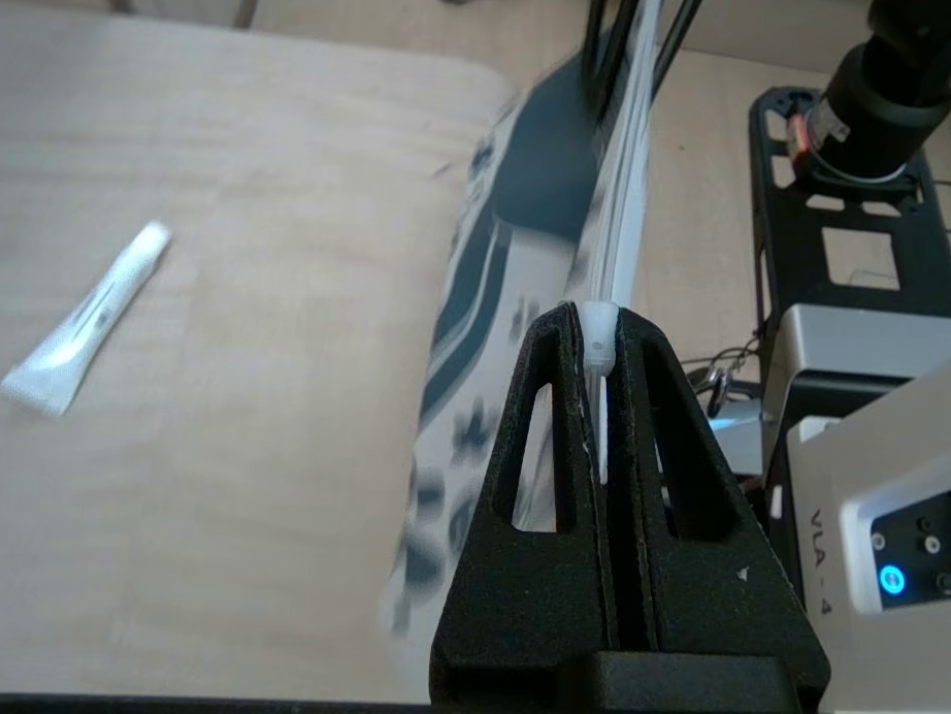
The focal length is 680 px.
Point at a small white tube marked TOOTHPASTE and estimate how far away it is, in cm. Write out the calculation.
Position in the image: (40, 382)
Endpoints: (24, 405), (157, 263)
Size in pixels = √((157 − 24)² + (405 − 263)²) = 195 px
Physical size ≈ 6.5 cm
Depth = focal length × physical size ÷ size in pixels = 680 × 6.5 ÷ 195 = 22.7 cm
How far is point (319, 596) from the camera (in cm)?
21.5
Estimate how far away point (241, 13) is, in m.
1.343
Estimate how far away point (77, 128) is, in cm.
27.2
